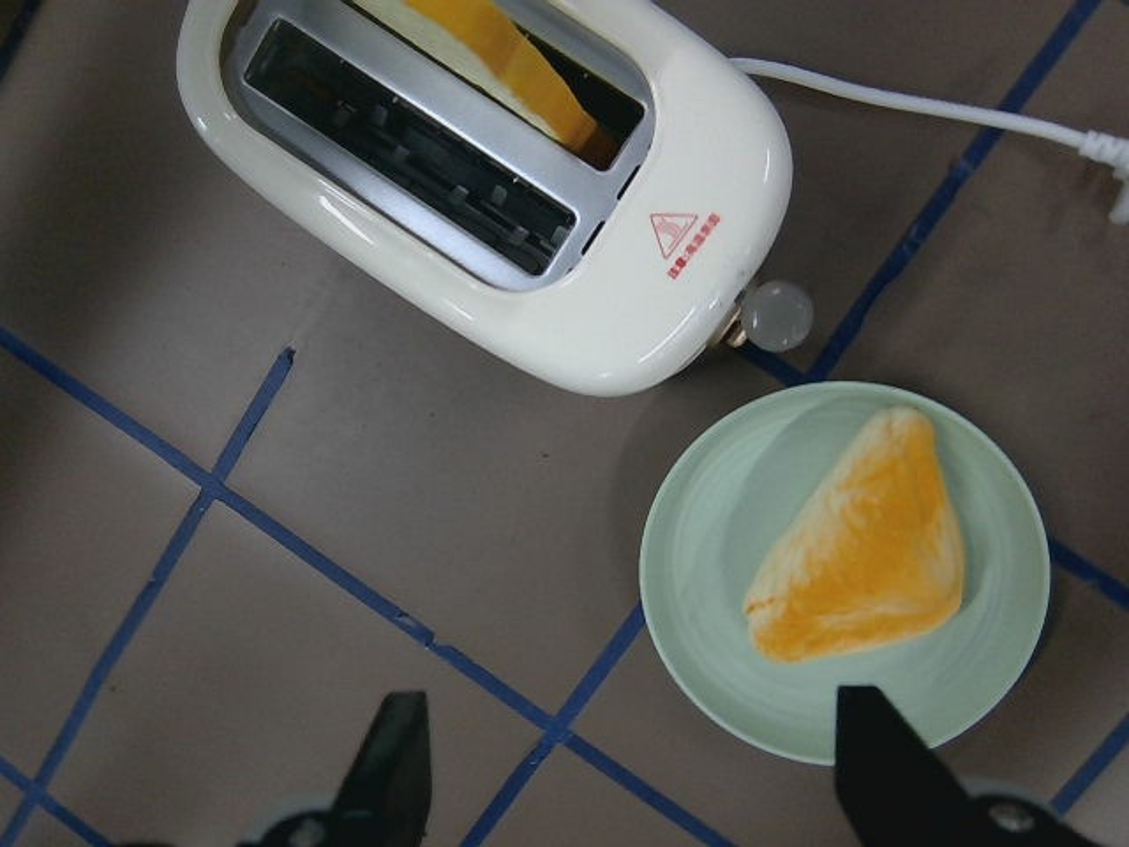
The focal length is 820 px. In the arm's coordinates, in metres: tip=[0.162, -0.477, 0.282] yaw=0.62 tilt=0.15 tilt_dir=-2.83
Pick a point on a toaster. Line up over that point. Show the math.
Toaster: pixel (593, 269)
Spot straight below the gripper: (667, 512)
Gap right in the image ≈ -0.020 m
Gap up in the image ≈ 0.106 m
Image right, in the arm's axes = (cos(yaw), sin(yaw)) = (cos(0.62), sin(0.62)) = (0.814, 0.581)
Image up, in the arm's axes = (-sin(yaw), cos(yaw)) = (-0.581, 0.814)
Move = gap right · image right + gap up · image up = -0.020 · (0.814, 0.581) + 0.106 · (-0.581, 0.814) = (-0.078, 0.075) m
New position = tip + move = (0.162, -0.477) + (-0.078, 0.075) = (0.084, -0.402) m
Distance to move = √((-0.078)² + 0.075²) = 0.108 m
Already lined up (within 0.02 m)? 0.108 ≥ 0.02, so no
